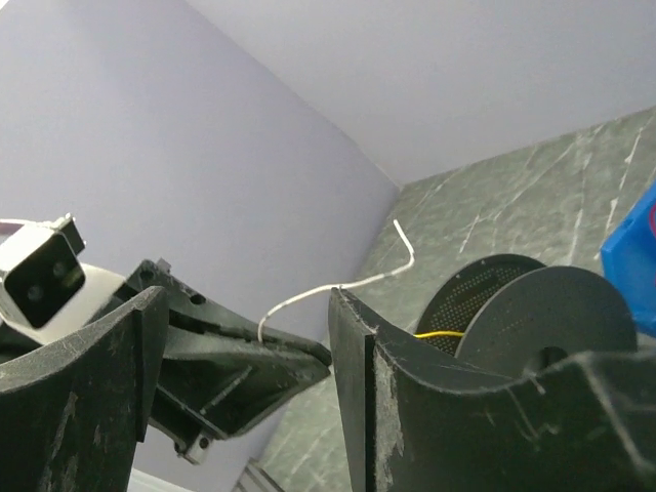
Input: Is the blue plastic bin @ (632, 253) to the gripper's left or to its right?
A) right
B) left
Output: A) right
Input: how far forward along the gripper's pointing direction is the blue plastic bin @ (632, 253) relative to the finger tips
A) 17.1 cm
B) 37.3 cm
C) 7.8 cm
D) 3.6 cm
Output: A) 17.1 cm
